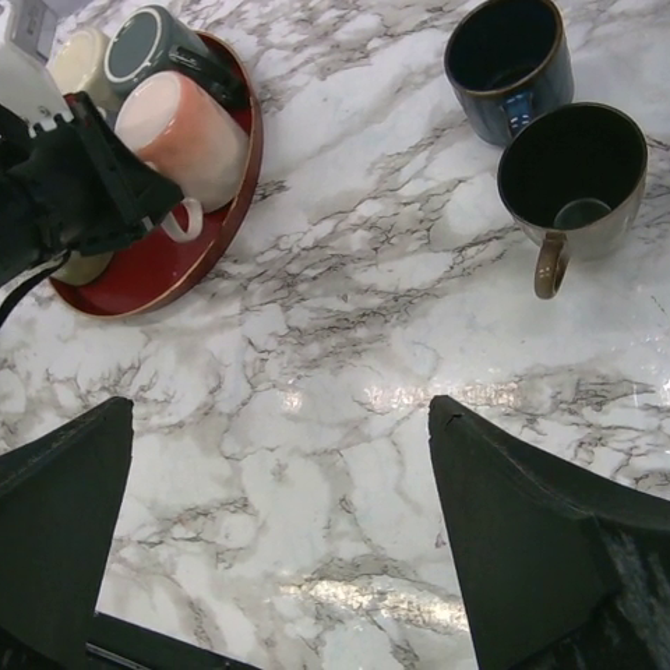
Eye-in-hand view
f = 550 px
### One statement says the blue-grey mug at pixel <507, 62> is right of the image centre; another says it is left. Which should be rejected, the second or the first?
The second

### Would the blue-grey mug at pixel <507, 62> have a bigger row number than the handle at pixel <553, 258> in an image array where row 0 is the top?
No

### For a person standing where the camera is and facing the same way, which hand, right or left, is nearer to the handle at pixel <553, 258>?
Right

